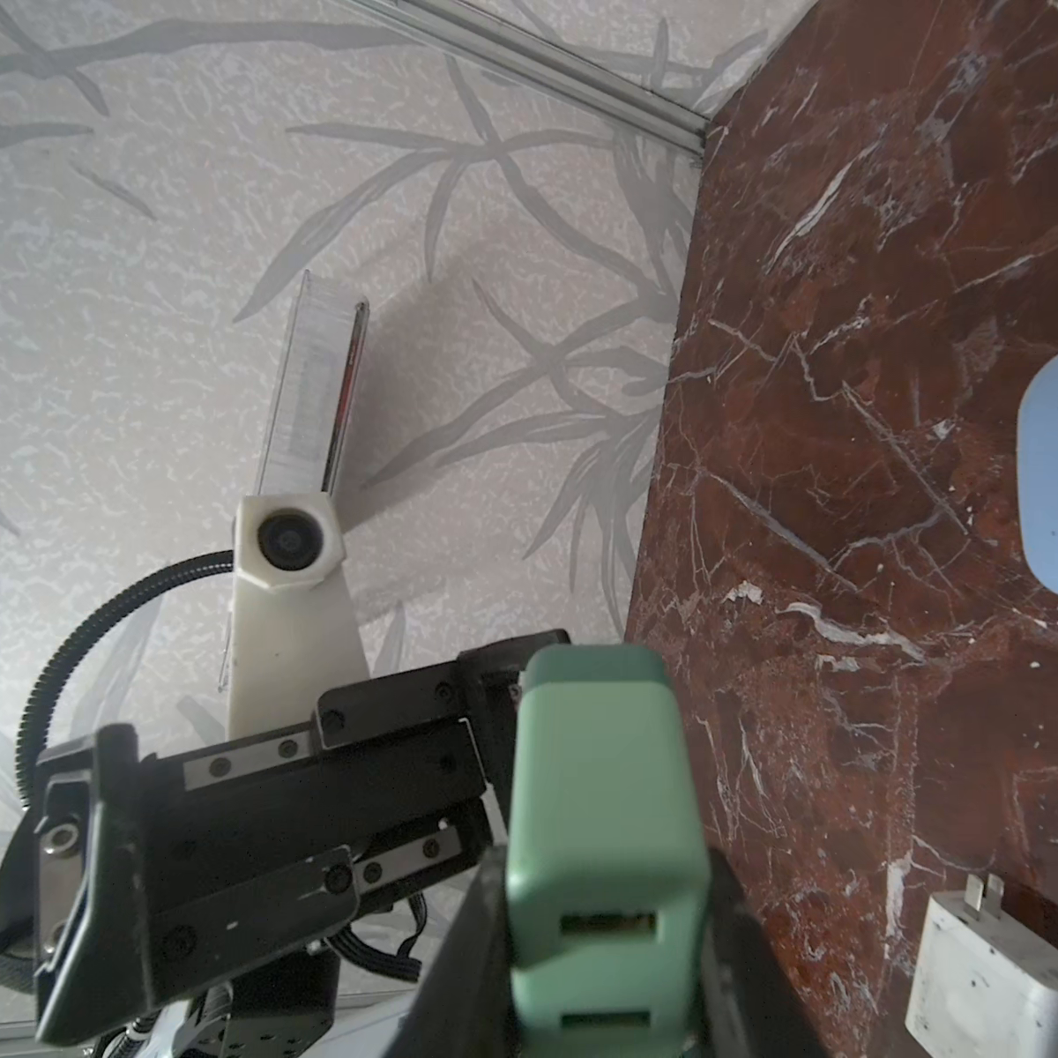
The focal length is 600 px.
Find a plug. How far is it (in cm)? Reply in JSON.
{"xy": [604, 795], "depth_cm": 8.1}
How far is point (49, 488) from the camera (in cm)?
56.4
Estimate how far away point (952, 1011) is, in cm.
24.2
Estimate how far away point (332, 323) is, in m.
0.55
